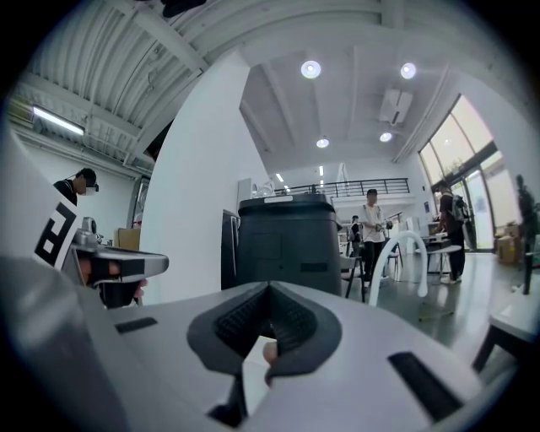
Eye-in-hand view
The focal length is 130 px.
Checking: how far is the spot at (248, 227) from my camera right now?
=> 0.65 m.
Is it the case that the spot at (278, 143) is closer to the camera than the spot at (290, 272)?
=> No.
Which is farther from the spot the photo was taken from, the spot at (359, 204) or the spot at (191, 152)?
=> The spot at (359, 204).
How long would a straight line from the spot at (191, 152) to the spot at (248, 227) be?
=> 0.42 m.
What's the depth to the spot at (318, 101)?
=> 3.12 m.
